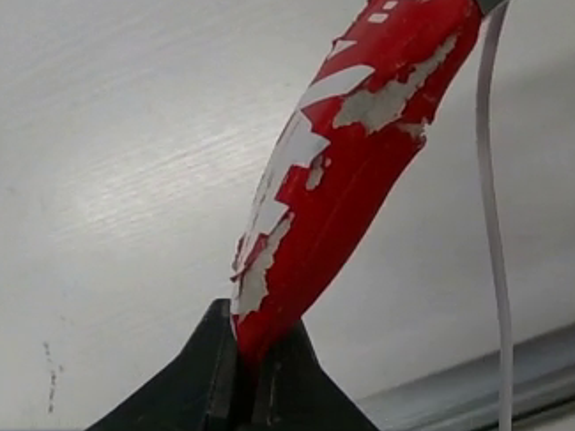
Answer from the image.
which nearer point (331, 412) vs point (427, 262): point (331, 412)
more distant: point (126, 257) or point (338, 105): point (126, 257)
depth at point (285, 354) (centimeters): 11
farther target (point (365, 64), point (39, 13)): point (39, 13)
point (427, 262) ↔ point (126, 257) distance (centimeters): 16
